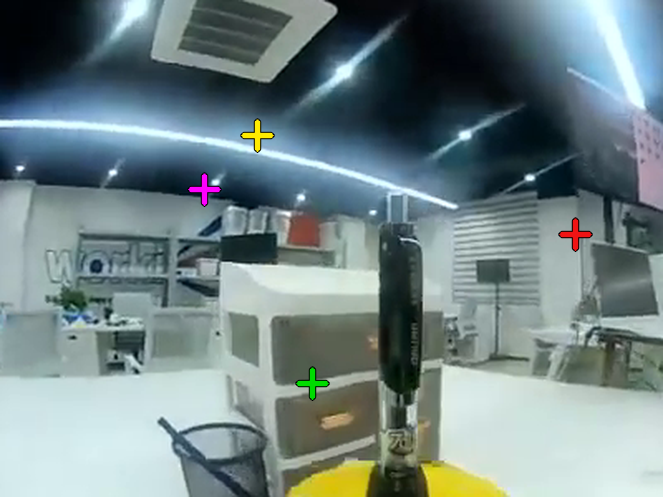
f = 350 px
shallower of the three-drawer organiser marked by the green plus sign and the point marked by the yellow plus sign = three-drawer organiser marked by the green plus sign
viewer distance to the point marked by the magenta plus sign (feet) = 17.1
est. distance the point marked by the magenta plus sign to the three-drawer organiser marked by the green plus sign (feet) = 17.7
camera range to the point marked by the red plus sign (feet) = 12.7
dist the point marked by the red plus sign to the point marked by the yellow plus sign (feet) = 13.9
